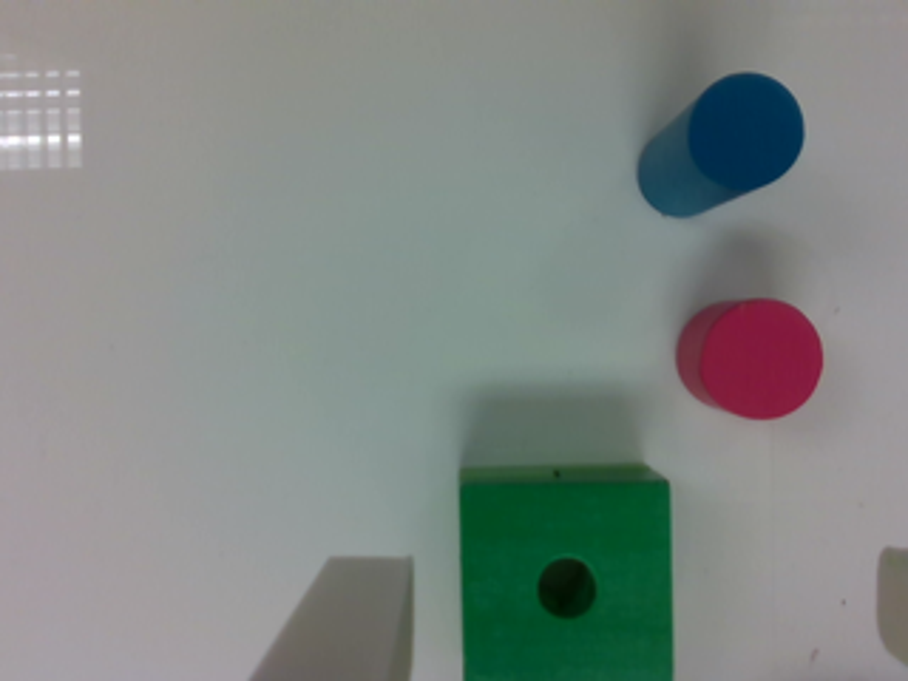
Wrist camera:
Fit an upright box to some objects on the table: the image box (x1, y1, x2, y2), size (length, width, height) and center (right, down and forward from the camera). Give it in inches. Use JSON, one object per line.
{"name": "blue cylinder", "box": [638, 74, 806, 218], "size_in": [1.2, 1.1, 2.3], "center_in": [2.8, -2.0, 9.6]}
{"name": "red cylinder", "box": [675, 298, 823, 420], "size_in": [1.4, 1.3, 1.0], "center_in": [3.4, 0.2, 10.4]}

